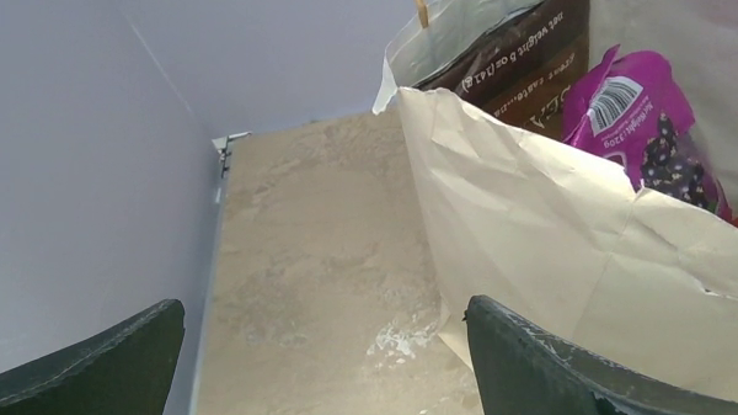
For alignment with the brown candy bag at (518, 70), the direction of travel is right.
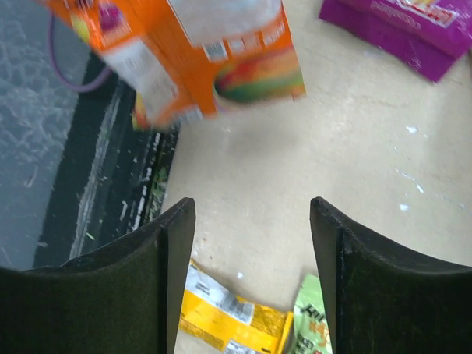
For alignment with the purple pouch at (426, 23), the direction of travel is right.
